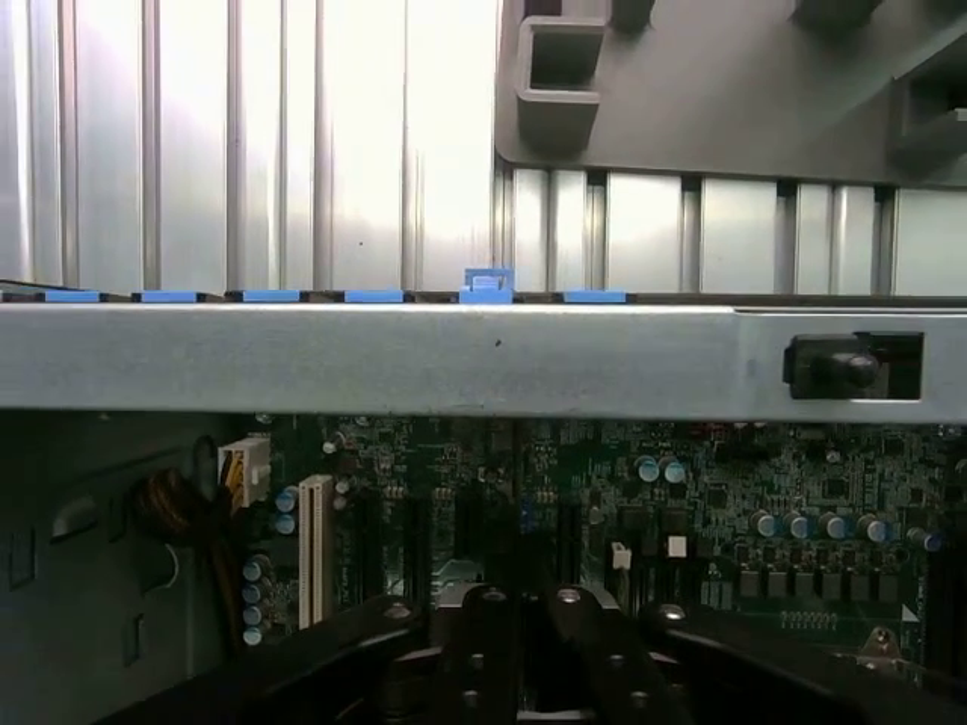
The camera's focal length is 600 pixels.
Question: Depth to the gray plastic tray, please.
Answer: Somewhere near 23.9cm.

